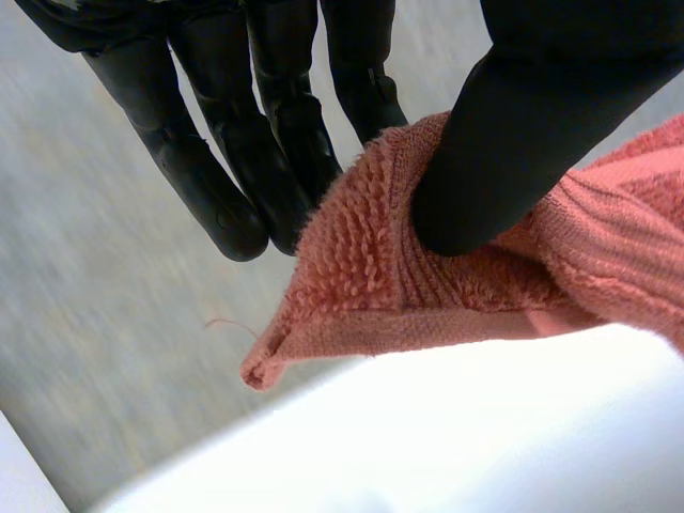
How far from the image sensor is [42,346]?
0.492m

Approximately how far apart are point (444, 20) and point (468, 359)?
461 millimetres

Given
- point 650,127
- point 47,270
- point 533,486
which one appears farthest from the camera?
point 650,127

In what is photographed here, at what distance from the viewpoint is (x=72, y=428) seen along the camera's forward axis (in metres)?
0.508

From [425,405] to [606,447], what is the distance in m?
0.171

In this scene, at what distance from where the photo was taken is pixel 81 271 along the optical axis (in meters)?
0.496

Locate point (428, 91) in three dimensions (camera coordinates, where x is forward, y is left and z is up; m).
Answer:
(0.586, -0.119, 0.237)

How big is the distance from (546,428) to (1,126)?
2.094 feet

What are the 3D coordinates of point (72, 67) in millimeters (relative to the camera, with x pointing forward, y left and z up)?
(476, 310, 220)

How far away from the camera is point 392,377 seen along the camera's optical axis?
0.514 meters

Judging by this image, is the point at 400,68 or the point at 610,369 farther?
the point at 400,68

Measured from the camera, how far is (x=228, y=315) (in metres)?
0.543

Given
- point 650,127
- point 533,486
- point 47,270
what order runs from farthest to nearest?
point 650,127 > point 47,270 > point 533,486

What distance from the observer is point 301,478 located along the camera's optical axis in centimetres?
42.0

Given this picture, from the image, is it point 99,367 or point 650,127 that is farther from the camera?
point 650,127

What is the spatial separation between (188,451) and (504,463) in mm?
399

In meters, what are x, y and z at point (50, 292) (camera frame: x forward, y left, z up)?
(0.490, 0.344, -0.038)

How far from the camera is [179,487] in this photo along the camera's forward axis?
1.563 feet

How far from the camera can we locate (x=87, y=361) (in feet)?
1.659

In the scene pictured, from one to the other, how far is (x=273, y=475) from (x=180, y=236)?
0.976 ft

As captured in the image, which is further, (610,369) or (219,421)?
(219,421)

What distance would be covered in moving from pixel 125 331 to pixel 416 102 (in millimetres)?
486

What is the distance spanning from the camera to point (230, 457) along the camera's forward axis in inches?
19.53
